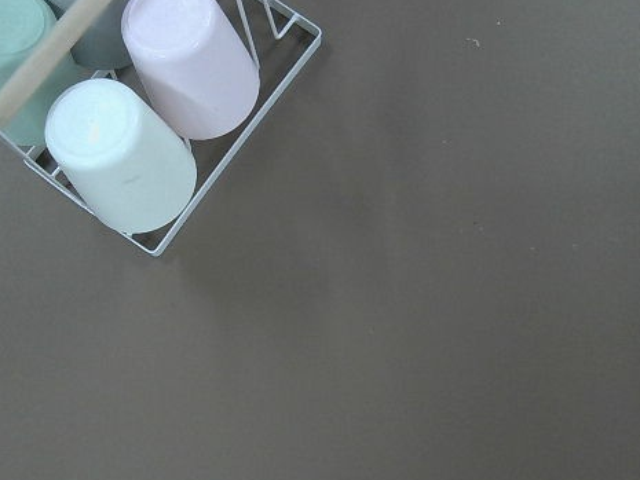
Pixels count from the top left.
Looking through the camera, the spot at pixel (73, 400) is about 46.9 cm away.
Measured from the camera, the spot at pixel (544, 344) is 48.6 cm away.
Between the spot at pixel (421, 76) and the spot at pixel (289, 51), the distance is 11.0 cm.
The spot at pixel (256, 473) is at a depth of 46.1 cm.
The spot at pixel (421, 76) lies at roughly 52.9 cm from the camera.
